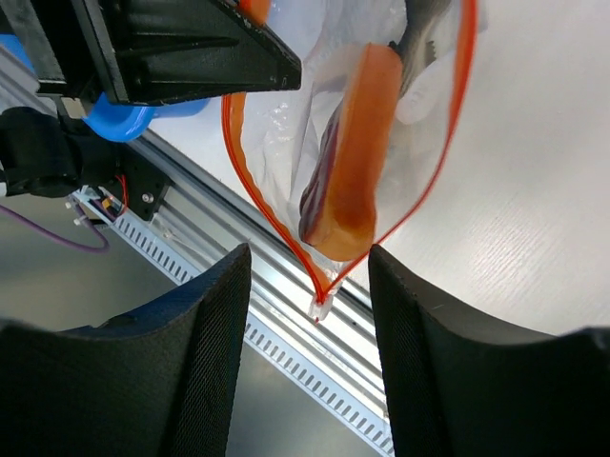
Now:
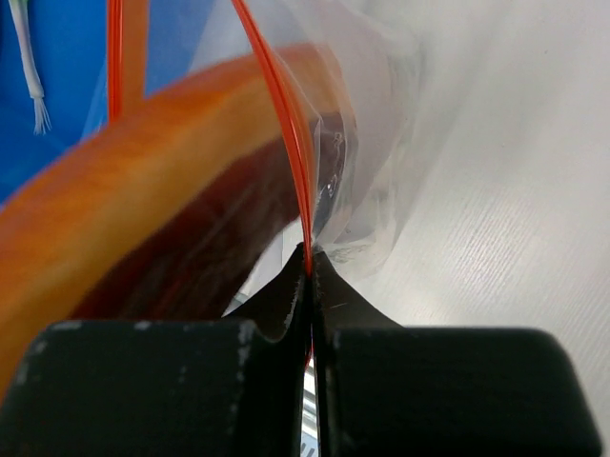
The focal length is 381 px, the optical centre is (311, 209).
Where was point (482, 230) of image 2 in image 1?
[523, 192]
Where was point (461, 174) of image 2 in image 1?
[513, 134]
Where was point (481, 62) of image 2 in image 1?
[555, 24]
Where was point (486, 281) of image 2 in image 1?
[517, 242]
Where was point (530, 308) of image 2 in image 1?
[555, 275]
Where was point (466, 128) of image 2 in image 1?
[526, 89]
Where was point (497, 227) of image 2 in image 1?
[538, 190]
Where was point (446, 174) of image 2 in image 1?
[498, 133]
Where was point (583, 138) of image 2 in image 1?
out of view
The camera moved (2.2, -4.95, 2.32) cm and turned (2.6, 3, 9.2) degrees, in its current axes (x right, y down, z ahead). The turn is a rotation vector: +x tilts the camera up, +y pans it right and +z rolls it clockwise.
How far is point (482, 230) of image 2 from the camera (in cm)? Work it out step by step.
In image 1: (523, 192)
Lens distortion: small
With the camera's turn undone = (523, 192) rotated by (-2.6, -3, -9.2) degrees = (493, 178)
Disparity in y = 178 - 230 = -52 px
Pixels from centre = 178 - 209 = -31 px
Depth = (focal length * move down - pixels from centre * move ahead) / disparity = (381 * (-4.95) - (-31) * 2.32) / (-52) = (-1885.95 - (-71.92)) / (-52) = -1814.03 / (-52) = 34.9 cm
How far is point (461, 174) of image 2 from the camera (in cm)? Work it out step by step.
In image 1: (513, 134)
Lens distortion: small
With the camera's turn undone = (513, 134) rotated by (-2.6, -3, -9.2) degrees = (474, 125)
Disparity in y = 125 - 174 = -49 px
Pixels from centre = 125 - 209 = -84 px
Depth = (focal length * move down - pixels from centre * move ahead) / disparity = (381 * (-4.95) - (-84) * 2.32) / (-49) = (-1885.95 - (-194.88)) / (-49) = -1691.07 / (-49) = 34.5 cm
